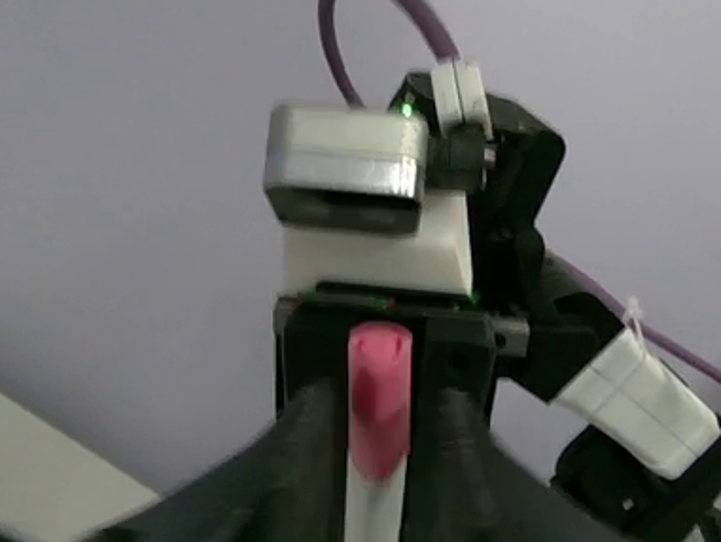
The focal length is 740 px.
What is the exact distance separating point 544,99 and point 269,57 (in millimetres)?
276

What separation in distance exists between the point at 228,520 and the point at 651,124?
765 millimetres

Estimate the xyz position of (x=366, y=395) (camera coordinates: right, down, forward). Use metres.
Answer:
(0.001, 0.024, 0.145)

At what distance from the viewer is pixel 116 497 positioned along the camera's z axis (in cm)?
76.5

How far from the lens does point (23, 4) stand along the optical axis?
737 millimetres

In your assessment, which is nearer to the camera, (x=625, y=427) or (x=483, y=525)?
(x=483, y=525)

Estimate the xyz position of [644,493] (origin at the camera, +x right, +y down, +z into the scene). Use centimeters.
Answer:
(19.8, 15.5, 49.3)

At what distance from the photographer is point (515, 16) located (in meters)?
0.731

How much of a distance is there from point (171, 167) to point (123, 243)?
0.314 feet

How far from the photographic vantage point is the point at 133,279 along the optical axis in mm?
802

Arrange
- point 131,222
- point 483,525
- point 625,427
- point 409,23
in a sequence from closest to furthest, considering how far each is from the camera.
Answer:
point 483,525
point 625,427
point 409,23
point 131,222

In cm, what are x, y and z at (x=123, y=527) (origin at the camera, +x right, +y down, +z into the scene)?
(-2.5, 2.8, 8.0)

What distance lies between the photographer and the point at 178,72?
2.458 feet

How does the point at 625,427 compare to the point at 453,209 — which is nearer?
the point at 453,209

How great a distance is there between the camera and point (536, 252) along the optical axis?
32.5cm

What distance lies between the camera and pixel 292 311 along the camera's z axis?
0.731ft

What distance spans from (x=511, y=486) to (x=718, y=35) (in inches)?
30.41

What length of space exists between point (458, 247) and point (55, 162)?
0.647m

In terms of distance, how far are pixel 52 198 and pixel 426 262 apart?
2.131ft

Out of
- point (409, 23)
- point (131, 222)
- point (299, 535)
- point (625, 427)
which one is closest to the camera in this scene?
point (299, 535)

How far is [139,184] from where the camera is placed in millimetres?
777

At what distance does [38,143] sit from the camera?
769mm

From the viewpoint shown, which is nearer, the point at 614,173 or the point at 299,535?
the point at 299,535
